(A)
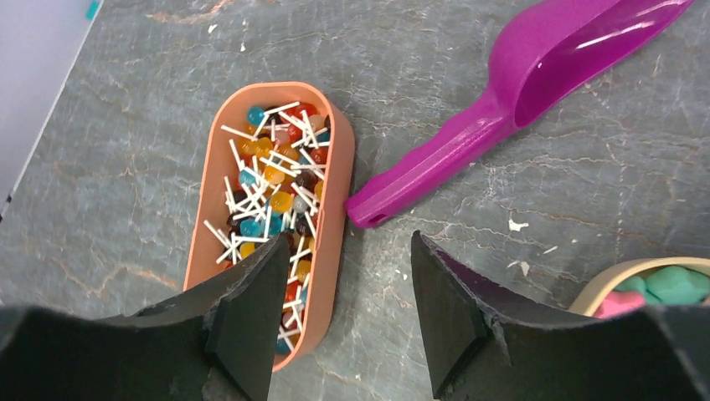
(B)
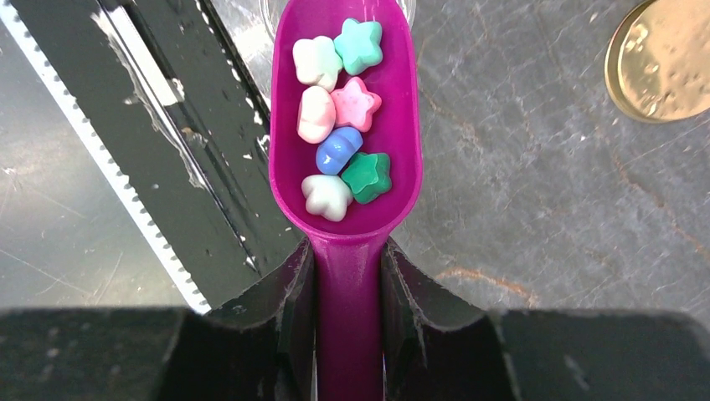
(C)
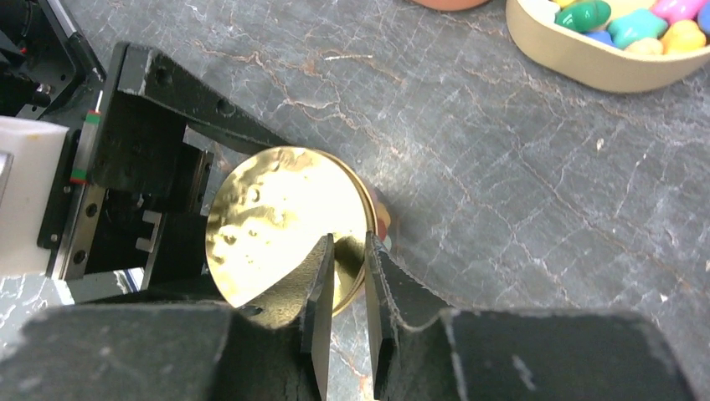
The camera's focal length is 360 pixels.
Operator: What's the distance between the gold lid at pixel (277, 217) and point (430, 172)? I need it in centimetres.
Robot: ~9.7 cm.
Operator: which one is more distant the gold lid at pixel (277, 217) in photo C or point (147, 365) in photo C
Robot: The gold lid at pixel (277, 217) in photo C.
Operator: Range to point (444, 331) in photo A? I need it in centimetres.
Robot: ~9.6 cm.
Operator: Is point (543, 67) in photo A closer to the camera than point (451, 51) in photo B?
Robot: Yes.
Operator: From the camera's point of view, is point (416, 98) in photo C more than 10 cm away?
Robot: Yes.
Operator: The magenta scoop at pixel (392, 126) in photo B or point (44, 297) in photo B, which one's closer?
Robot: The magenta scoop at pixel (392, 126) in photo B.
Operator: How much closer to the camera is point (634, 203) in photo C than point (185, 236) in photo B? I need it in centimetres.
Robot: 10.1 cm.
